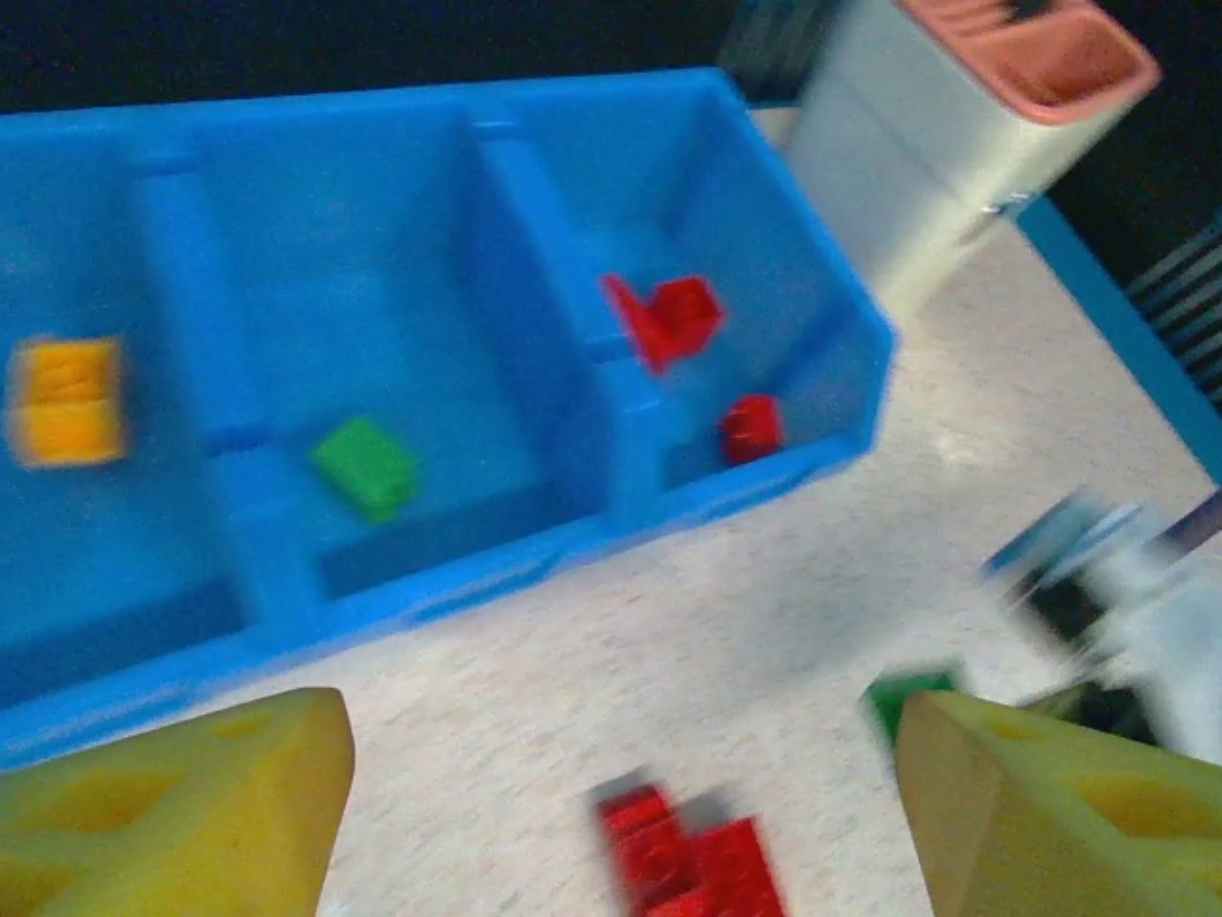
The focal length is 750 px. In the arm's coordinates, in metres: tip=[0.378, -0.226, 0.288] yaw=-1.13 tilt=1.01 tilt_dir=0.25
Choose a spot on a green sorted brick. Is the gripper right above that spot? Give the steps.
Green sorted brick: at (363, 465)
Spot straight below the gripper: (448, 829)
Offset right in the picture ≈ -0.059 m
Offset up in the picture ≈ 0.153 m
Picture right, in the arm's axes = (cos(yaw), sin(yaw)) = (cos(-1.13), sin(-1.13)) = (0.427, -0.904)
Picture up, in the arm's axes = (-sin(yaw), cos(yaw)) = (0.904, 0.427)
Move = offset right × picture right + offset up × picture up = -0.059 × (0.427, -0.904) + 0.153 × (0.904, 0.427) = (0.113, 0.119) m
Target = tip + move = (0.378, -0.226) + (0.113, 0.119) = (0.491, -0.107) m
Length of the move = √(0.113² + 0.119²) = 0.164 m
Lined up (within 0.02 m)? 0.164 ≥ 0.02, so no
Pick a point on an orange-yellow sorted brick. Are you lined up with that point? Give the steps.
Orange-yellow sorted brick: at (67, 402)
Spot straight below the gripper: (448, 829)
Offset right in the picture ≈ -0.184 m
Offset up in the picture ≈ 0.159 m
Picture right, in the arm's axes = (cos(yaw), sin(yaw)) = (cos(-1.13), sin(-1.13)) = (0.427, -0.904)
Picture up, in the arm's axes = (-sin(yaw), cos(yaw)) = (0.904, 0.427)
Move = offset right × picture right + offset up × picture up = -0.184 × (0.427, -0.904) + 0.159 × (0.904, 0.427) = (0.065, 0.234) m
Target = tip + move = (0.378, -0.226) + (0.065, 0.234) = (0.443, 0.008) m
Length of the move = √(0.065² + 0.234²) = 0.243 m
Lined up (within 0.02 m)? 0.243 ≥ 0.02, so no
